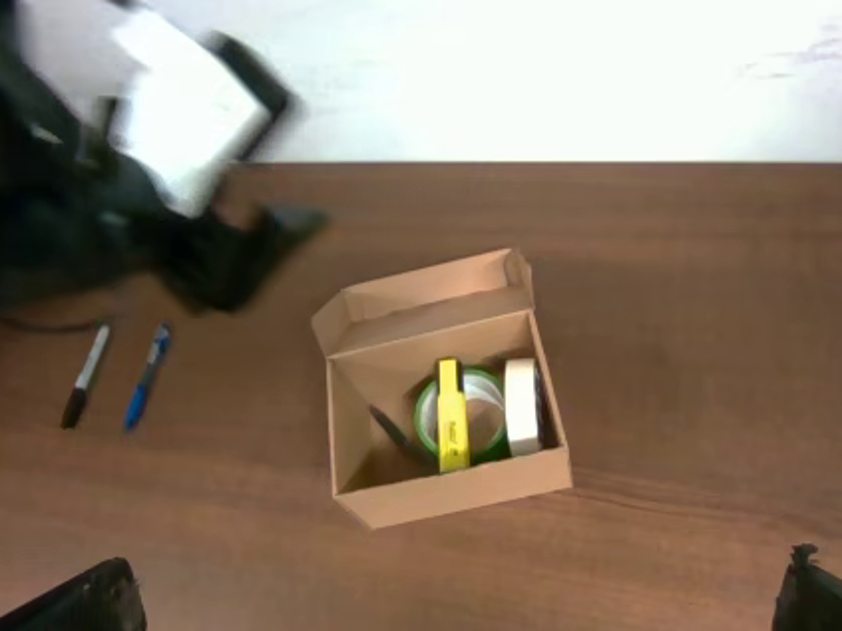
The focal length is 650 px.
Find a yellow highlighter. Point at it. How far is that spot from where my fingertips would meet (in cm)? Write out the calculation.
Where the fingertips would meet: at (458, 593), depth ≈ 9.5 cm
Yellow highlighter: at (454, 426), depth ≈ 56.8 cm
Ahead = object depth − fingertip depth = 56.8 − 9.5 = 47.3 cm
Right of the fingertips ≈ -0.4 cm
Down from the fingertips ≈ 2.7 cm
Distance = √(ahead² + right² + down²) = √(47.3² + (-0.4)² + 2.7²) = 47.4 cm
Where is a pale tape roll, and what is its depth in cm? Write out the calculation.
Position in the image: (520, 369)
Edge pixels: (520, 359), (525, 454)
Apparent size = √((525 − 520)² + (454 − 359)²) = 95 px
Actual size ≈ 8.3 cm
Distance = focal length × actual size / apparent size = 650 × 8.3 / 95 = 56.8 cm
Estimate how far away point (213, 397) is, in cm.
71.9
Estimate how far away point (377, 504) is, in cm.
55.5
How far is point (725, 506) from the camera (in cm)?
55.3
